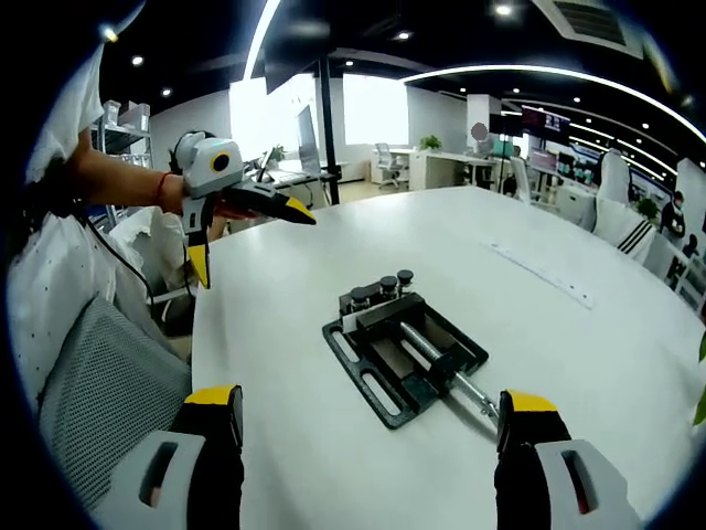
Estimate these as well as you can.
The estimated depth of the screw handle located at [462, 387] from the camera is 17.3 cm.
Given pixel [516, 299] and pixel [442, 469], the farther one from the lens is pixel [516, 299].
Looking through the camera, pixel [496, 290] is about 32.9 cm away.
Of the two, pixel [519, 306] and pixel [359, 97], the farther is pixel [359, 97].
Of the pair pixel [424, 166] and pixel [450, 129], the one farther out is pixel [450, 129].
